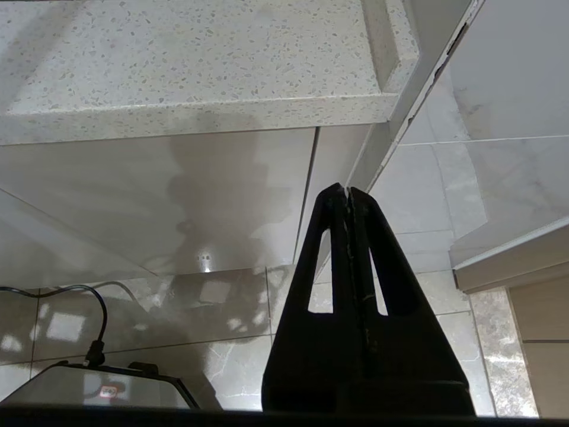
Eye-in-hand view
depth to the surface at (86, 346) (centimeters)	112.6
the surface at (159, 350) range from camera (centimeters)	110.6
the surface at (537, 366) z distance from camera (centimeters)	102.9
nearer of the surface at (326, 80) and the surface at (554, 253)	surface at (326, 80)
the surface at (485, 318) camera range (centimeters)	108.5
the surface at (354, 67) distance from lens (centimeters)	29.5
